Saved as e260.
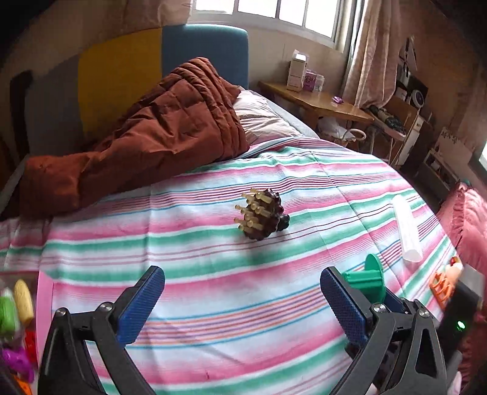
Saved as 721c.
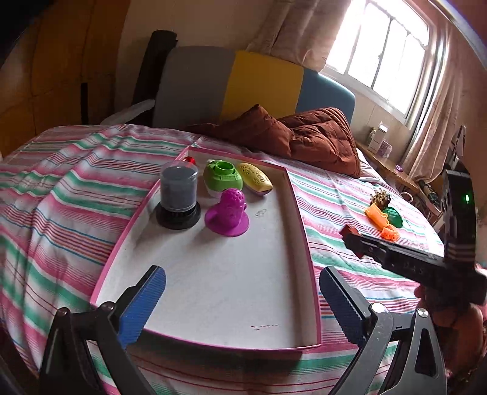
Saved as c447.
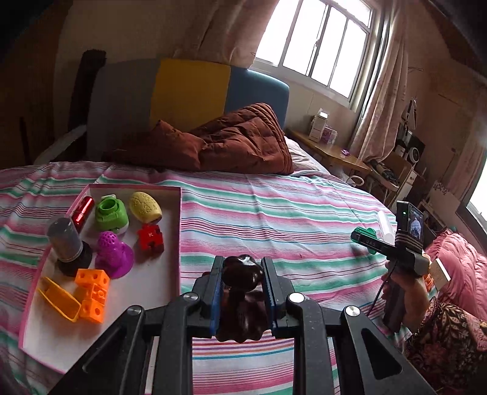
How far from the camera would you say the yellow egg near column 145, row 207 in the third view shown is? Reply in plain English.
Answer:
The yellow egg near column 145, row 207 in the third view shown appears at a camera distance of 252 mm.
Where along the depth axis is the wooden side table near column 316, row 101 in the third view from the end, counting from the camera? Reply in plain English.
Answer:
The camera sees the wooden side table near column 316, row 101 in the third view from the end at a depth of 715 mm.
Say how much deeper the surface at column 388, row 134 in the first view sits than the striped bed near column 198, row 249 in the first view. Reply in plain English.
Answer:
The depth of the surface at column 388, row 134 in the first view minus the depth of the striped bed near column 198, row 249 in the first view comes out to 833 mm.
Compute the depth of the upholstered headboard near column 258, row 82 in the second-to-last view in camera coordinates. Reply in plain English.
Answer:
The scene depth at the upholstered headboard near column 258, row 82 in the second-to-last view is 787 mm.
